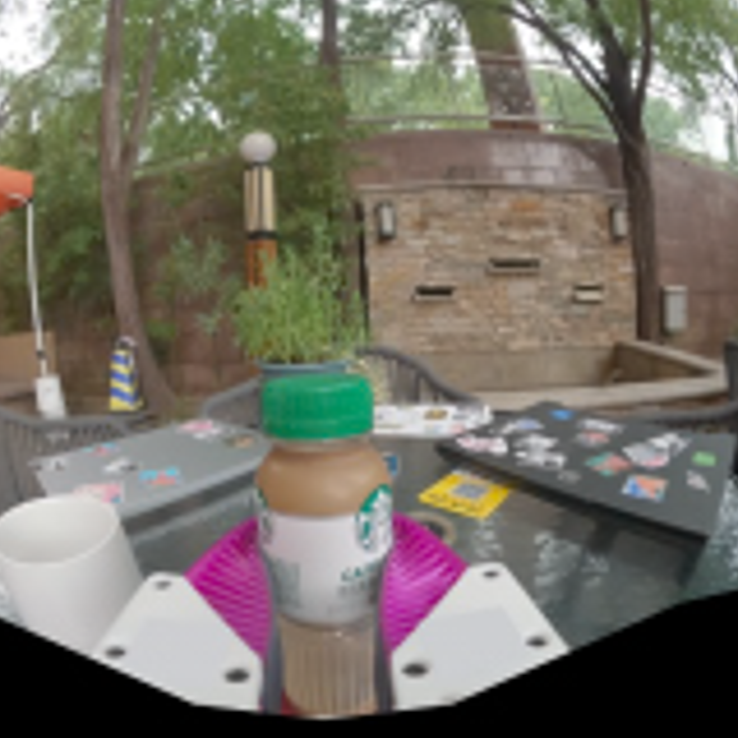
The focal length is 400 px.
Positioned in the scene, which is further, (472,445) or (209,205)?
(209,205)

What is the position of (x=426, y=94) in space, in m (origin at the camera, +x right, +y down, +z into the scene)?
(0.595, -2.450, 3.004)

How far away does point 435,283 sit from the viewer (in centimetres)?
340.8

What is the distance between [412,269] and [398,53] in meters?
2.088

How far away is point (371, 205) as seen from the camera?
3.295 metres

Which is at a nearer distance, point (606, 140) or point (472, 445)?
point (472, 445)

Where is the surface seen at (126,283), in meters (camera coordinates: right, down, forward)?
(-2.044, -0.722, 2.941)

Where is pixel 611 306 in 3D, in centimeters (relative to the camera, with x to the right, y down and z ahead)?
(231.9, -55.4, 329.0)

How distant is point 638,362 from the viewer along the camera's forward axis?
9.512 ft

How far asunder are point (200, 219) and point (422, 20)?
2.845 meters

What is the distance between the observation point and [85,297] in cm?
306.0

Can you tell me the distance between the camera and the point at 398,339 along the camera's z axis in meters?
3.533

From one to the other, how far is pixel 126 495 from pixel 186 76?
144.74 inches

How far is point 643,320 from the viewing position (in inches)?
127.48

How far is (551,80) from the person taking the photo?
2.871 metres

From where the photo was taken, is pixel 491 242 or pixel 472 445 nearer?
pixel 472 445

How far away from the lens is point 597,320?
3330mm

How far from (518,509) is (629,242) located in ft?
12.861

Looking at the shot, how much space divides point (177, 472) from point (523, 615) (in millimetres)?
412

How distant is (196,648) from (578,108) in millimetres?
4428

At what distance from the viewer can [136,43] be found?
2278 mm
